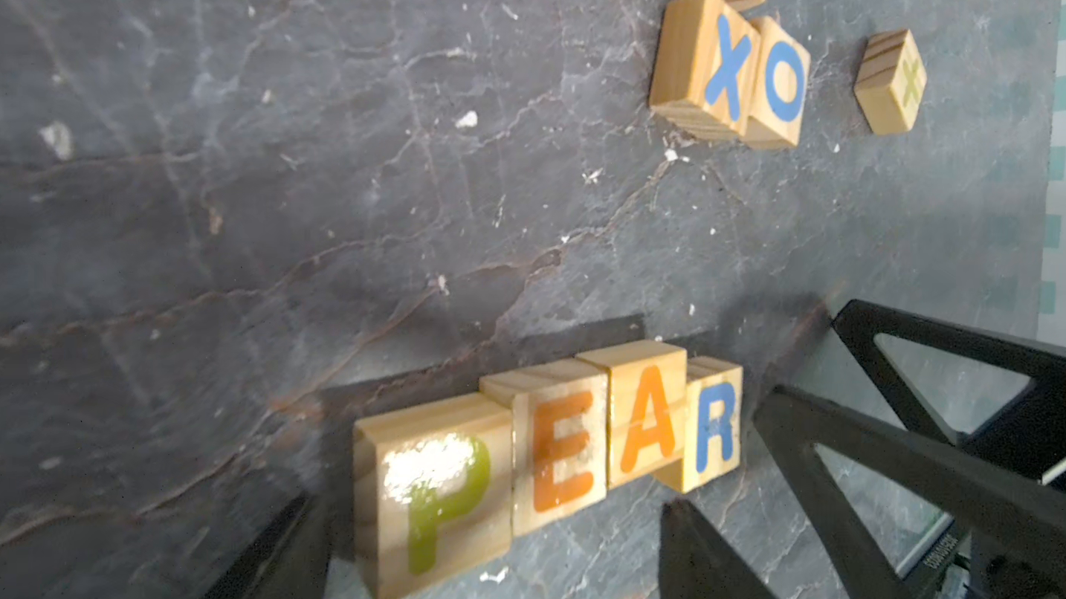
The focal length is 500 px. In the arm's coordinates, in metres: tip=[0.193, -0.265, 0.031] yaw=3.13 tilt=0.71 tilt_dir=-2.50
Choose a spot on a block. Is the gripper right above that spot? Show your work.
Block: pixel (647, 414)
Where the gripper would land: (467, 513)
Offset right in the picture ≈ 0.054 m
Offset up in the picture ≈ 0.008 m
Picture right, in the arm's axes = (cos(yaw), sin(yaw)) = (cos(3.13), sin(3.13)) = (-1.000, 0.012)
Picture up, in the arm's axes = (-sin(yaw), cos(yaw)) = (-0.012, -1.000)
Move = offset right * picture right + offset up * picture up = 0.054 * (-1.000, 0.012) + 0.008 * (-0.012, -1.000) = (-0.054, -0.007) m
Goal = tip + move = (0.193, -0.265) + (-0.054, -0.007) = (0.139, -0.272) m
Distance to move = sqrt((-0.054)^2 + (-0.007)^2) = 0.054 m
Lined up (within 0.02 m)? 0.054 >= 0.02, so no
